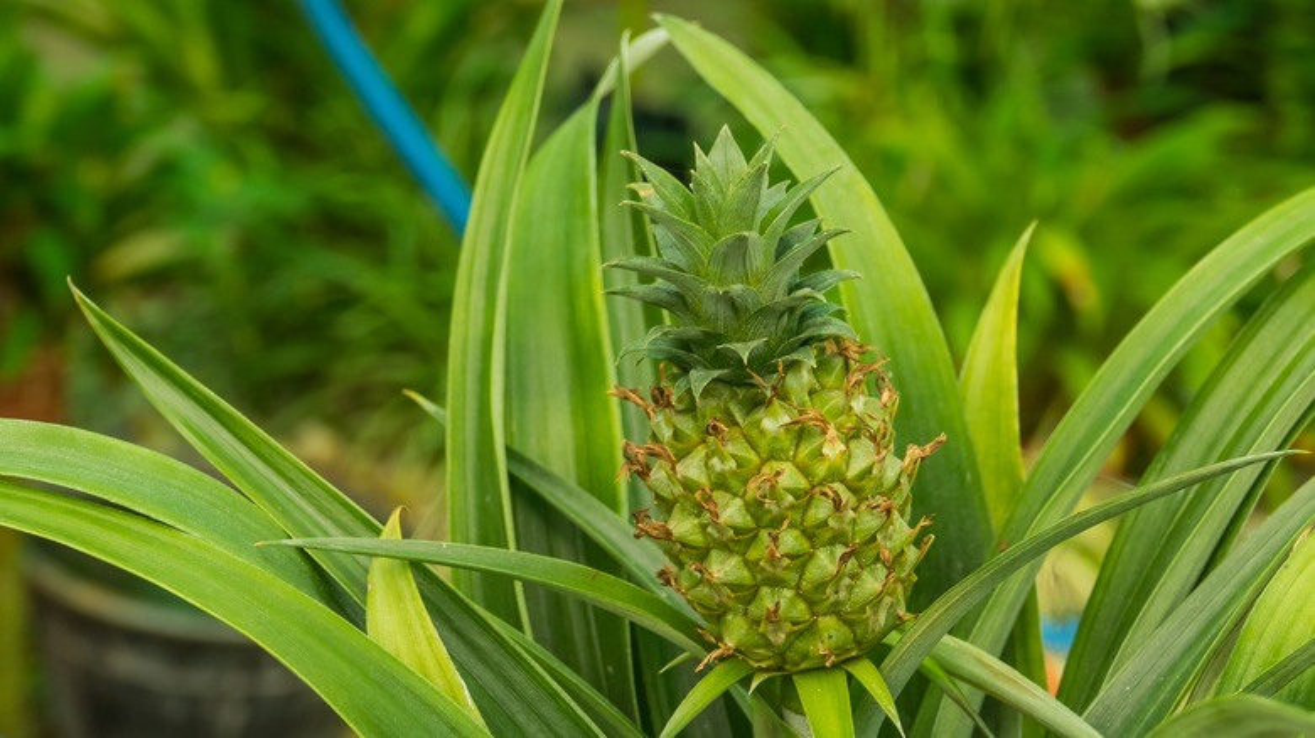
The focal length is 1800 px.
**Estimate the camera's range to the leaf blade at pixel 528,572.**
69.9 cm

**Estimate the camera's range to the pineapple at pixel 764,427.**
69.5 cm

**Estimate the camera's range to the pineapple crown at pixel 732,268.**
69.0 cm

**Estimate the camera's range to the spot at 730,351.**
69.1 cm

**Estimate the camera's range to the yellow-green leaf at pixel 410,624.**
72.3 cm

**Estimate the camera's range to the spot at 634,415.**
88.7 cm

